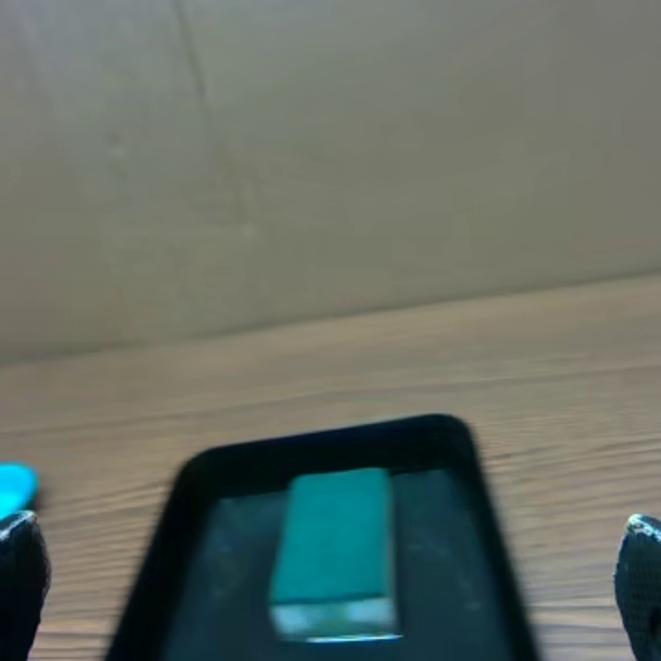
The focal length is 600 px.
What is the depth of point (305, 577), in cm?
29.1
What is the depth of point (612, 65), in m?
0.51
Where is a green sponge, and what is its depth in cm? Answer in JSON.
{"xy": [331, 597], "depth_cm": 27.8}
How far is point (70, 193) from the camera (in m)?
0.61
